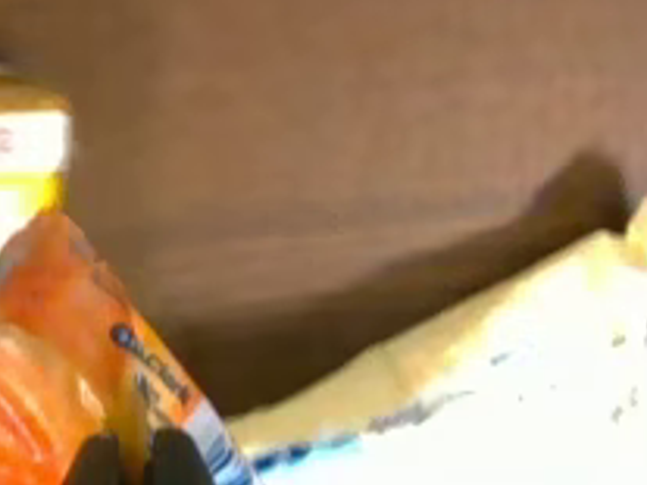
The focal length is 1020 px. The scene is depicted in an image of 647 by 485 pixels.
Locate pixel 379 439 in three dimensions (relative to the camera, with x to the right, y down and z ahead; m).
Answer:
(0.016, 0.061, 0.332)

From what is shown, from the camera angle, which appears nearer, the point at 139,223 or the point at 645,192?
the point at 139,223

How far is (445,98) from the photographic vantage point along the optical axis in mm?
353

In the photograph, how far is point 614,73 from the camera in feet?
1.199

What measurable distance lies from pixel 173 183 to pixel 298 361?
7.3cm

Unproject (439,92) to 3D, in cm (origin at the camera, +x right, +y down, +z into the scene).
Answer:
(3.8, -5.1, 35.2)

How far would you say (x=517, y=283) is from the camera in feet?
1.166

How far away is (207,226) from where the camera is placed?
339 millimetres

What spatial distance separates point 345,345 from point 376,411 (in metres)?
0.029

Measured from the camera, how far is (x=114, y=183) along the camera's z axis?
0.330 metres

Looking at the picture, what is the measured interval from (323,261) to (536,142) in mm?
84

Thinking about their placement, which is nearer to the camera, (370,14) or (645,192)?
(370,14)

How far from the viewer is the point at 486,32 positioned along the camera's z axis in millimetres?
353

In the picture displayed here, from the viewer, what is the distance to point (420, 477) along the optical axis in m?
0.335

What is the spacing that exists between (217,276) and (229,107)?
5.6cm

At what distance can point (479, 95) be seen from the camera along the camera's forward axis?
35.5cm

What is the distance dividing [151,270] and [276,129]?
0.206 ft

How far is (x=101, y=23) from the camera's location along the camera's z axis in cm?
32.3

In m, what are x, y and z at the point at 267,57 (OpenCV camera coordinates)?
(-0.019, -0.061, 0.337)

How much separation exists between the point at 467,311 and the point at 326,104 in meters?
0.082
